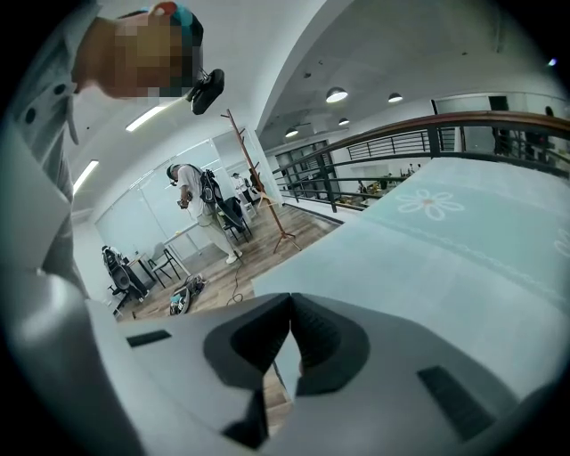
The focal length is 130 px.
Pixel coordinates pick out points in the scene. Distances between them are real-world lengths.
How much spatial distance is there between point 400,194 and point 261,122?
10.351 ft

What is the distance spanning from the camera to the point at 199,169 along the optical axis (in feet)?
4.593

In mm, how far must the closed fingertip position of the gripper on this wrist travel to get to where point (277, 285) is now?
126

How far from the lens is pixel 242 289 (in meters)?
1.296

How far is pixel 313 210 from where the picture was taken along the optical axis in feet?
7.401

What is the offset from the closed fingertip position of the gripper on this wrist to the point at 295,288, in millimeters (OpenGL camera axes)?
(14, -46, -95)

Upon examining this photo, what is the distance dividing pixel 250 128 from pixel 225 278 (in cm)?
323.9

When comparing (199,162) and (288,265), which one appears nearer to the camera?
(288,265)

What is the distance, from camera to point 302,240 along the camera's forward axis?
174.3 centimetres

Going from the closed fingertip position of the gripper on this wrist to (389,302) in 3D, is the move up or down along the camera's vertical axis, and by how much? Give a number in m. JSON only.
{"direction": "down", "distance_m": 0.035}

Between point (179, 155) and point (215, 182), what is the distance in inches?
77.20

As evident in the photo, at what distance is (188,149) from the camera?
2.336 meters

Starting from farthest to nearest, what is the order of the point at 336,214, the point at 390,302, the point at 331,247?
the point at 336,214, the point at 331,247, the point at 390,302

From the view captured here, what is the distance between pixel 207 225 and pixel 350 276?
5.847 ft

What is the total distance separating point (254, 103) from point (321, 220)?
272.6cm

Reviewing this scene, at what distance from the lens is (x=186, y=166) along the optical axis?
1.263 metres

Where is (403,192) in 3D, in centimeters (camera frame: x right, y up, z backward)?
(31.2, 9.2, -30.4)

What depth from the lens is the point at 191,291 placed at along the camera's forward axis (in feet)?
4.694

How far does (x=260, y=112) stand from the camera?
2.118 meters

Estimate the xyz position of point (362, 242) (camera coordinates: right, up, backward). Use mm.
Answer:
(129, -30, -225)

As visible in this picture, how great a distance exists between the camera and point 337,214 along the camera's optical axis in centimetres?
182.2

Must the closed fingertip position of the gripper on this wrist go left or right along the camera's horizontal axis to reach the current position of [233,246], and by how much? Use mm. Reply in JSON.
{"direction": "left", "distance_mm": 816}

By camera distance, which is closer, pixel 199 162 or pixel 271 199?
pixel 271 199

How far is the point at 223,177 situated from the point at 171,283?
98.62 inches

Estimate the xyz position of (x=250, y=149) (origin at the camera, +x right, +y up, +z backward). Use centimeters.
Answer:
(-103.6, 199.8, -315.0)

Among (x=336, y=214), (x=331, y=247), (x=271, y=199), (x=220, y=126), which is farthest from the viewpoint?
(x=220, y=126)

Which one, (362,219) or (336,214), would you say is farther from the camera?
(336,214)
